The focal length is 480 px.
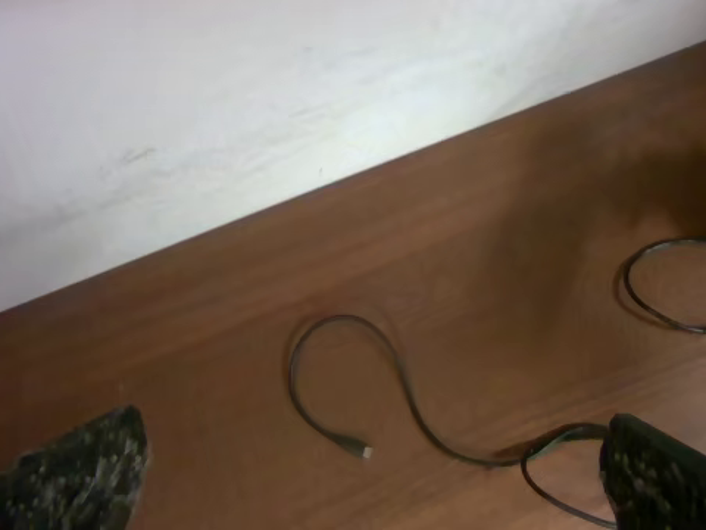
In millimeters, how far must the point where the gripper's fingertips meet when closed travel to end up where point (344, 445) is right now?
465

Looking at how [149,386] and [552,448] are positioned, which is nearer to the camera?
[552,448]

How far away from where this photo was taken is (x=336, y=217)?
65.9 centimetres

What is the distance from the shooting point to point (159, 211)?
1.992 ft

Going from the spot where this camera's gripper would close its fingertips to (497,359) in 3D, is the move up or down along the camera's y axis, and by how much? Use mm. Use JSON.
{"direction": "down", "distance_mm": 77}

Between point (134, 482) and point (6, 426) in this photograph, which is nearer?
point (134, 482)

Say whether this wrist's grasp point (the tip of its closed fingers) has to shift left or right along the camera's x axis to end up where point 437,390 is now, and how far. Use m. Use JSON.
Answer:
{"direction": "right", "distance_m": 0.092}

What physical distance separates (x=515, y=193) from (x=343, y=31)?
0.311 meters

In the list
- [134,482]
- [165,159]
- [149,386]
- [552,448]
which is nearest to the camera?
[134,482]

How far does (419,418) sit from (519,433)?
4.32 inches

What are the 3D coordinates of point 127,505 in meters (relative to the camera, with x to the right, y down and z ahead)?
(-0.042, 0.045, 0.091)

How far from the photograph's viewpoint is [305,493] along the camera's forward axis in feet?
1.690

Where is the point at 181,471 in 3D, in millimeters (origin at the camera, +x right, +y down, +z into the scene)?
(-191, 231, 544)

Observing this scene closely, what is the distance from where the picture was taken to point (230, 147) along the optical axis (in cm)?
56.0

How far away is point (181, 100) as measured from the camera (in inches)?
19.10

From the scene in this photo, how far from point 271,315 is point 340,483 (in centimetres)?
21.5

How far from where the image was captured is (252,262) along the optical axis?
0.646 metres

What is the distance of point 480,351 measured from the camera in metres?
0.554

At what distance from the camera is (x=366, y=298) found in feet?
1.977

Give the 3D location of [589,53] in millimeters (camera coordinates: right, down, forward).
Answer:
(327, -292, 637)

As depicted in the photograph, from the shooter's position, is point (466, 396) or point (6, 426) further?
point (6, 426)

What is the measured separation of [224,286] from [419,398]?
290 millimetres

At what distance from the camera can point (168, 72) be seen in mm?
456

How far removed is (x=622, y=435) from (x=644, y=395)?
20.18 inches

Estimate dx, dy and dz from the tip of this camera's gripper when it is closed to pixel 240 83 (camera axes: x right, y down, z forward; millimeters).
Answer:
(-118, -218, 396)

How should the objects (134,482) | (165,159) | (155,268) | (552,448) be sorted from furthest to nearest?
(155,268), (165,159), (552,448), (134,482)

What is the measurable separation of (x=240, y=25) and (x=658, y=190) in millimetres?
550
